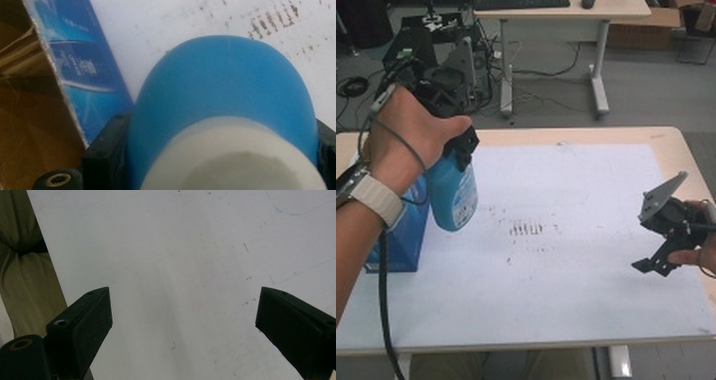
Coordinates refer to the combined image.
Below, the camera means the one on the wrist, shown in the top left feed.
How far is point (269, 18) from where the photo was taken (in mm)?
355

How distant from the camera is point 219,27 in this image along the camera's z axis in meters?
0.365

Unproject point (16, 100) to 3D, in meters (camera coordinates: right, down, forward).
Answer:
(-0.171, 0.007, 0.310)

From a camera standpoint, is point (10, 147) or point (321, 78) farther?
point (321, 78)

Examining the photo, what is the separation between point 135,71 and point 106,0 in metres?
0.107

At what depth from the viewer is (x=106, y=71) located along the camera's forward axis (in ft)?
1.103

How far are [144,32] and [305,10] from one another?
22.0 cm

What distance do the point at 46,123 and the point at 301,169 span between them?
1.098 feet

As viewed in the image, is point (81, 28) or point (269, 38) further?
point (269, 38)

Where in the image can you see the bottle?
(225, 103)

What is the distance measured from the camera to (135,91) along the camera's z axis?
0.390 meters

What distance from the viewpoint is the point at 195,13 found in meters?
0.369

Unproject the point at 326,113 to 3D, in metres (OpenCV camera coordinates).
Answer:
(0.221, 0.026, 0.352)

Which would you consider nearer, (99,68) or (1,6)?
(99,68)

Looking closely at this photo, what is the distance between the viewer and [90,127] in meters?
0.243

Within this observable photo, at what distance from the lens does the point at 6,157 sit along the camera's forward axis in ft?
0.872

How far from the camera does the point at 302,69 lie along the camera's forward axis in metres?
0.353

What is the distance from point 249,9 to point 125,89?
0.202 metres
